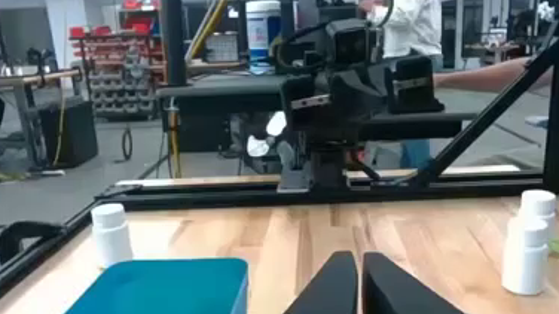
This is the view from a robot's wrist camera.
How much length does the bottle @ <527, 234> have?
Answer:
That's around 79 millimeters.
Distance of the bottle @ <527, 234> from the lens?
Answer:
About 486 millimeters from the camera.
